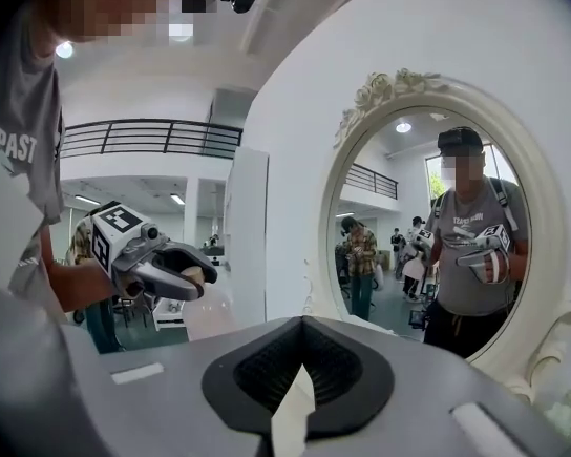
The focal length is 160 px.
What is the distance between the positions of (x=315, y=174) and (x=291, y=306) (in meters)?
0.606

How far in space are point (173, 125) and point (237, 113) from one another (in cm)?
161.0

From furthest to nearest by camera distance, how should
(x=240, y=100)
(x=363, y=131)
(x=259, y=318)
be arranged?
(x=240, y=100) > (x=259, y=318) > (x=363, y=131)

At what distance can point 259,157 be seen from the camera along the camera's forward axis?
3.981 ft

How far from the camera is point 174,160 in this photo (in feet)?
9.174

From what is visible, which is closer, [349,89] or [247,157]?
[349,89]

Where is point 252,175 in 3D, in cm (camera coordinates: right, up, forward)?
(-25.6, 40.1, 119.2)

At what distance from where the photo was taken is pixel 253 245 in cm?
118.0

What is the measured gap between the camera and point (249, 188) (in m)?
1.183

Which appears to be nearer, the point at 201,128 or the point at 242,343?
the point at 242,343

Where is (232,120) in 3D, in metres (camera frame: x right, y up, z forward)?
(-1.407, 2.765, 3.628)

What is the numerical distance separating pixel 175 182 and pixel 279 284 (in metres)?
3.433

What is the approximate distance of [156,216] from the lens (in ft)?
14.267

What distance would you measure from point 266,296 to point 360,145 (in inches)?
46.74

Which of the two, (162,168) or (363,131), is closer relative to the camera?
(363,131)

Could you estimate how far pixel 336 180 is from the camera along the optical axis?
444mm

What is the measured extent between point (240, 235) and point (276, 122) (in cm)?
89.4

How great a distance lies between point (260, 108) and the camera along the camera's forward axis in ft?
5.944

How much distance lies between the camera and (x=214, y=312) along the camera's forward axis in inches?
7.86

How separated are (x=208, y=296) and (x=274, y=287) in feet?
2.772

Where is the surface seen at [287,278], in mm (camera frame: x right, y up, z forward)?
(5, -261, 801)

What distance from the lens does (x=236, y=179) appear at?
3.781ft

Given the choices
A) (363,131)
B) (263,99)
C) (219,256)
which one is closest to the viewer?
(363,131)
